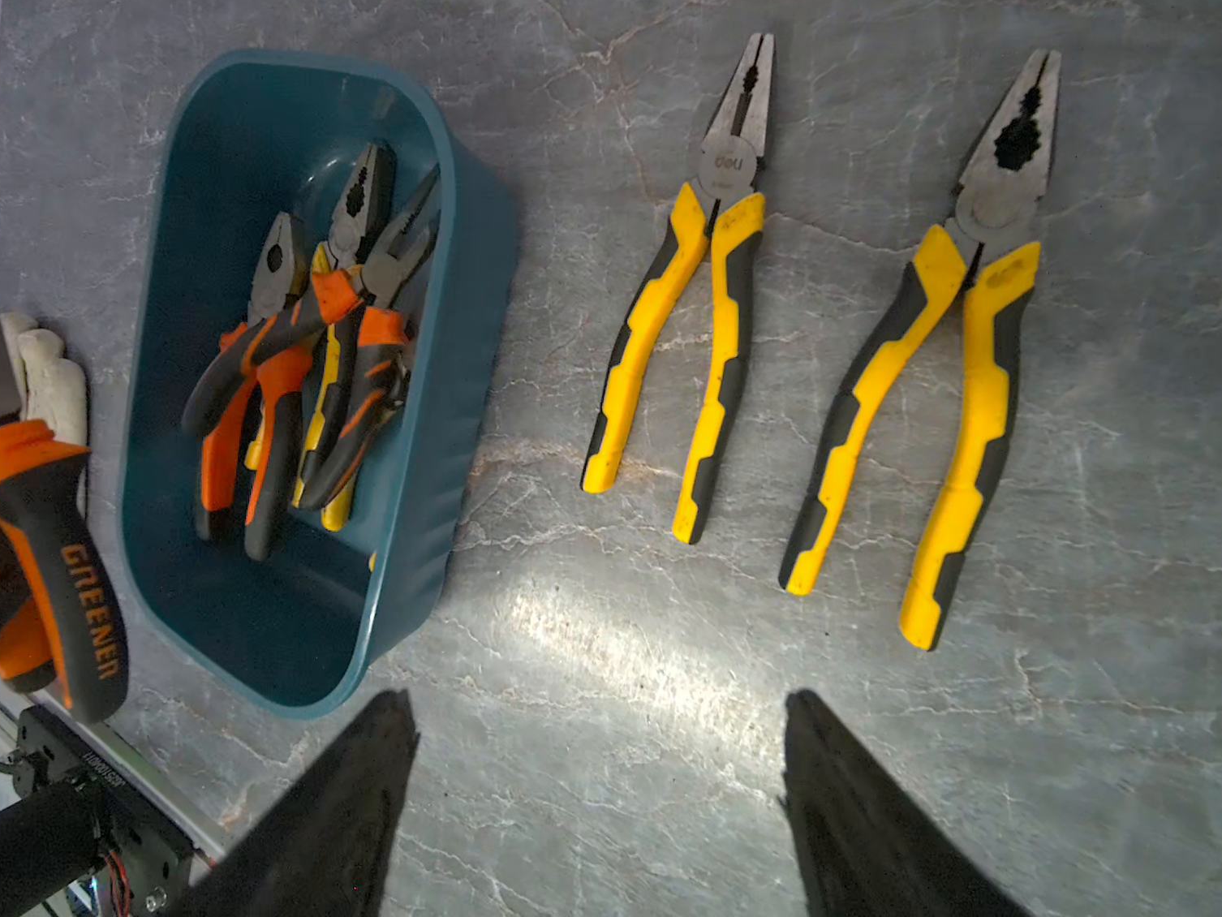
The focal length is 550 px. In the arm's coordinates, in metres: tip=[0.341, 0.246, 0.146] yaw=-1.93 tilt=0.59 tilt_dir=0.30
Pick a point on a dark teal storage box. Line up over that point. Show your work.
Dark teal storage box: at (290, 621)
Spot straight below the gripper: (719, 549)
Gap right in the image ≈ -0.211 m
Gap up in the image ≈ -0.049 m
Image right, in the arm's axes = (cos(yaw), sin(yaw)) = (cos(-1.93), sin(-1.93)) = (-0.352, -0.936)
Image up, in the arm's axes = (-sin(yaw), cos(yaw)) = (0.936, -0.352)
Move = gap right × image right + gap up × image up = -0.211 × (-0.352, -0.936) + (-0.049) × (0.936, -0.352) = (0.028, 0.215) m
New position = tip + move = (0.341, 0.246) + (0.028, 0.215) = (0.369, 0.461) m
Length of the move = √(0.028² + 0.215²) = 0.217 m
Lined up already (within 0.02 m)? 0.217 ≥ 0.02, so no
